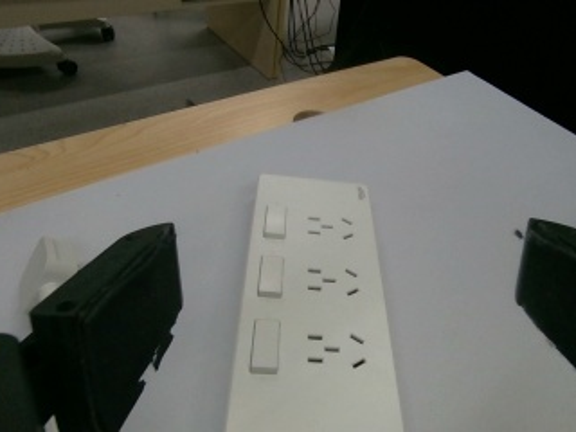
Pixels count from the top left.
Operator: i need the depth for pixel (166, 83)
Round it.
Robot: 64 inches.
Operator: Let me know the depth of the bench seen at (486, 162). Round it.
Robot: The camera is 15 inches from the bench seen at (486, 162).
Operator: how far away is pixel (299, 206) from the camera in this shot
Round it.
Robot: Looks like 11 inches.
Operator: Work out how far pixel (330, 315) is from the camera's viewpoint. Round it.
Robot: Depth: 9 inches.
